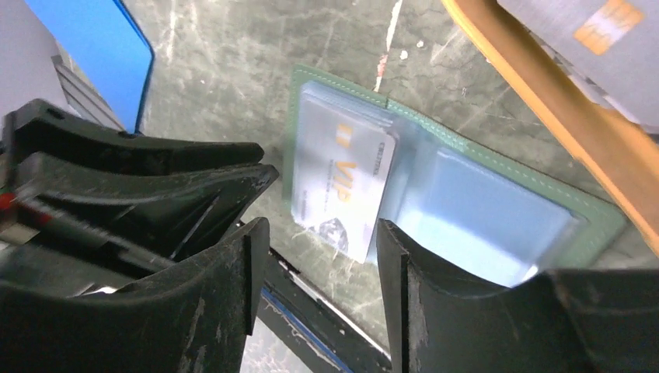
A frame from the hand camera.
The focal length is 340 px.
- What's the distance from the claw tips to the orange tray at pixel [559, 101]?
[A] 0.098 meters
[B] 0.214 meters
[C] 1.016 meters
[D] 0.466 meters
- A
